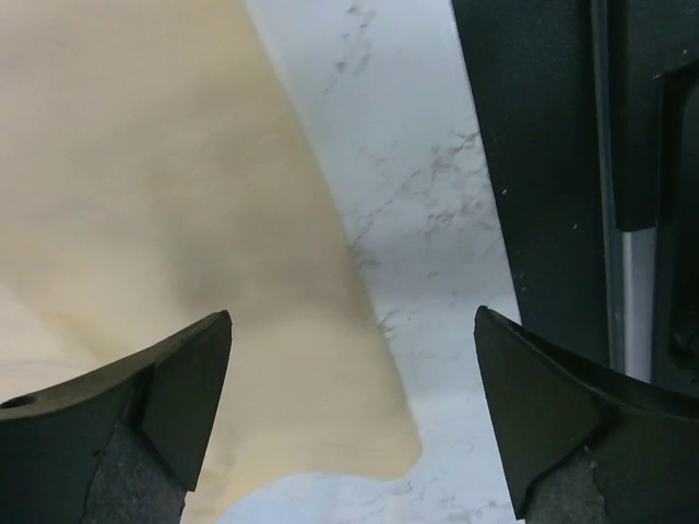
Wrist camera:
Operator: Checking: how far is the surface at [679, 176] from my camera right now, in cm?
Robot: Close to 12.3 cm.
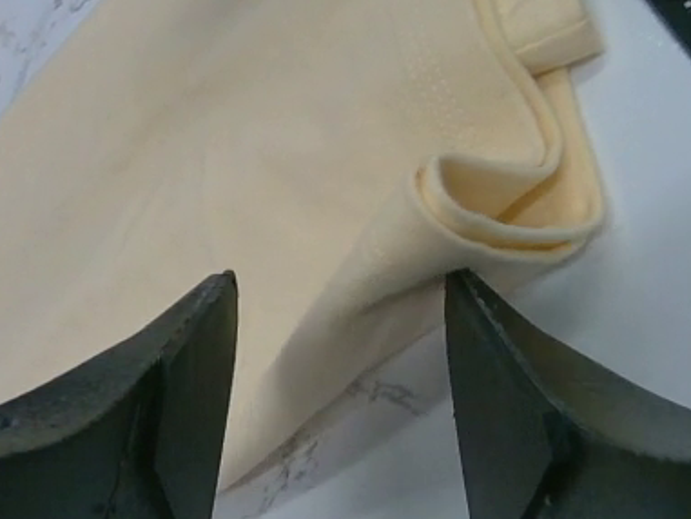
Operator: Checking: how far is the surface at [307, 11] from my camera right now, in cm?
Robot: Close to 20.6 cm.
